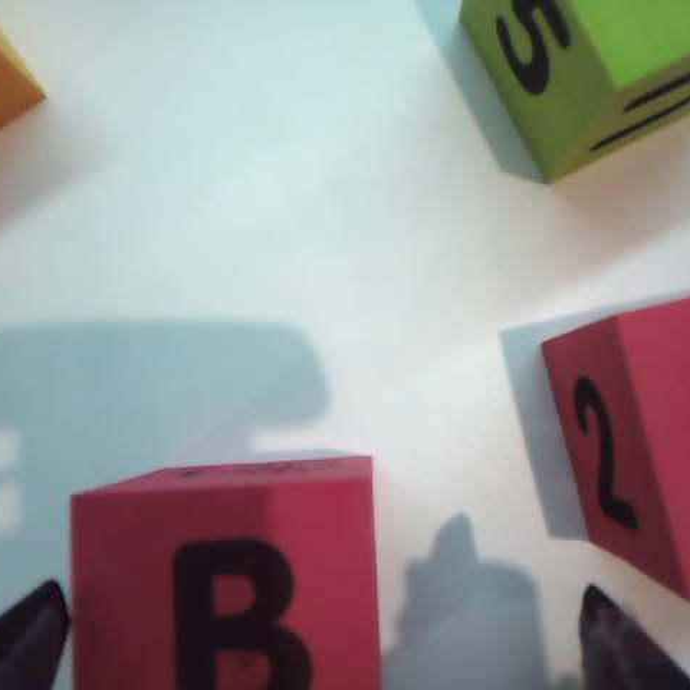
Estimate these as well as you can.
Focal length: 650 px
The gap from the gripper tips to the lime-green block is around 10.4 cm.
